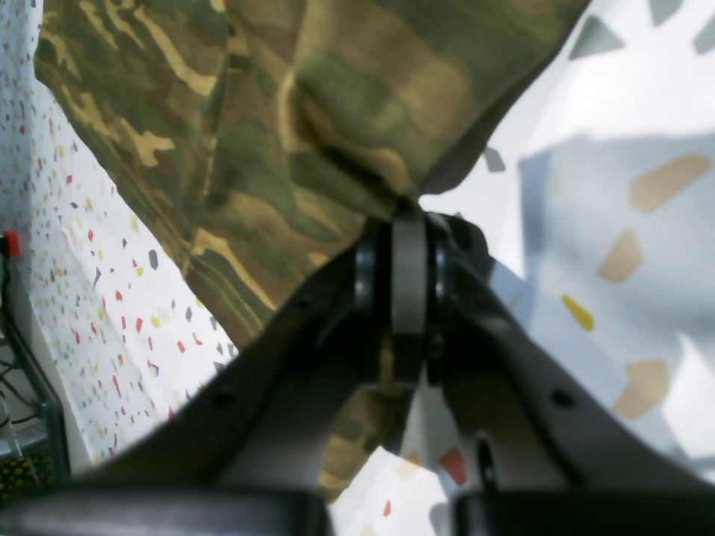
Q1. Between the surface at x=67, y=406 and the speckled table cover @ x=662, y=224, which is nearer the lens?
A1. speckled table cover @ x=662, y=224

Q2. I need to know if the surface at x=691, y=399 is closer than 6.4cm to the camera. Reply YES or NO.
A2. NO.

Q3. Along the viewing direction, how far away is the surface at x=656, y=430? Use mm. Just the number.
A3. 89

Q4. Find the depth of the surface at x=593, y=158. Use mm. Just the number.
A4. 92

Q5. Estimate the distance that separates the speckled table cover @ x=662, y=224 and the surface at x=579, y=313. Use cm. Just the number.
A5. 3

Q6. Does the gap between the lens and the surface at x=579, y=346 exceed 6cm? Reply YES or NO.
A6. YES.

